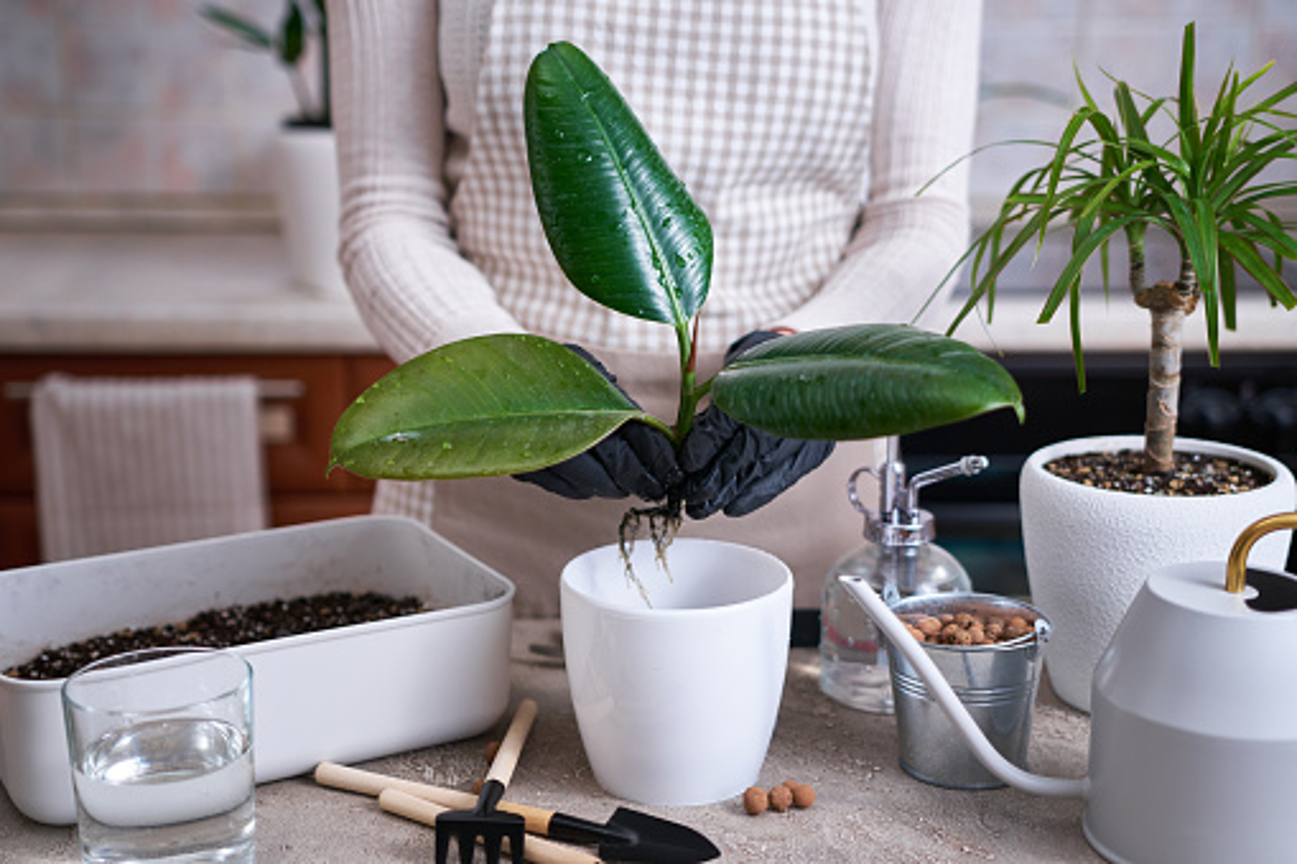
The galvanized metal bucket has a depth from the camera of 1.16 m.
The camera's distance to the white towel comes out to 2.41 m.
From the viewpoint of this photo, the spray bottle nozzle is 1.26 m away.
